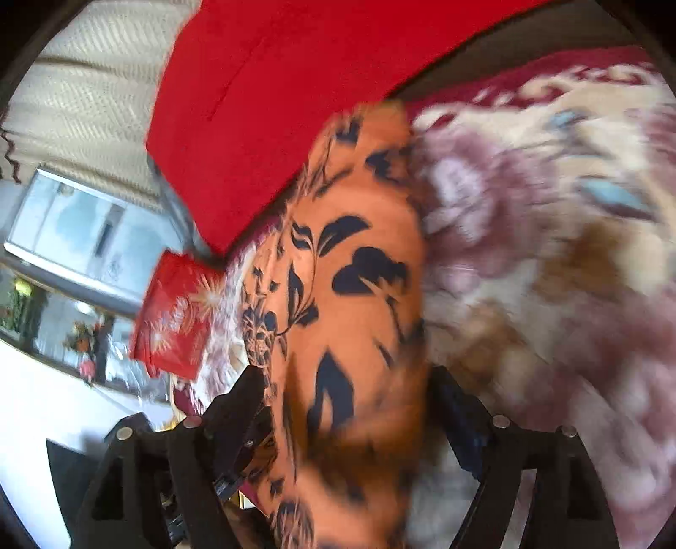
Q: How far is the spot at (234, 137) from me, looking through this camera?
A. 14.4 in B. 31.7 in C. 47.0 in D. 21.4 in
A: A
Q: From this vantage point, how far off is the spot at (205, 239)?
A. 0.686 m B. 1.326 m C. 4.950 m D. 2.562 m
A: A
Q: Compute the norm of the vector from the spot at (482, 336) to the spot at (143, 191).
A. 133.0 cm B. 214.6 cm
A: A
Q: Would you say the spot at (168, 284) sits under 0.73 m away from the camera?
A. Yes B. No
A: A
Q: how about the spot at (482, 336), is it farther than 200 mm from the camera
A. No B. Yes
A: A
